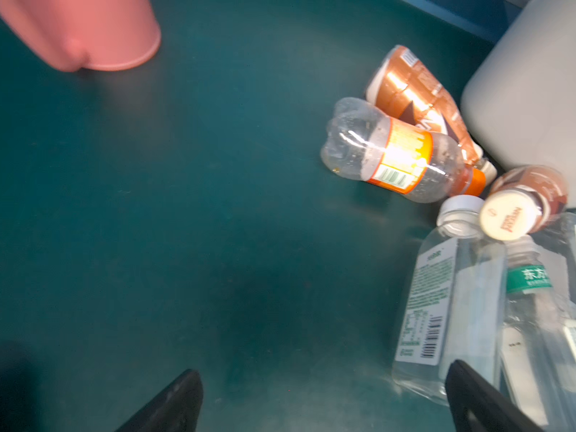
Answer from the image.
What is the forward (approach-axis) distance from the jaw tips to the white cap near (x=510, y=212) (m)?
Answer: 0.093 metres
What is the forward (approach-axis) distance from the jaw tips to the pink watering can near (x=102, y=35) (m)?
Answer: 0.181 metres
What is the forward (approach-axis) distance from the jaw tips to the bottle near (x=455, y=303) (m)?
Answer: 0.064 metres
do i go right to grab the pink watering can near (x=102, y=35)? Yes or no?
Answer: no
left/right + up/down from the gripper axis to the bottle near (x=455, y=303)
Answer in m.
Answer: right: 0.093 metres; down: 0.025 metres
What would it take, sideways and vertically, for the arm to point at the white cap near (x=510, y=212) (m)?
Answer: right: 0.134 metres; up: 0.025 metres
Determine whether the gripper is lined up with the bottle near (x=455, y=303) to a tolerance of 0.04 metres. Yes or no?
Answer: no
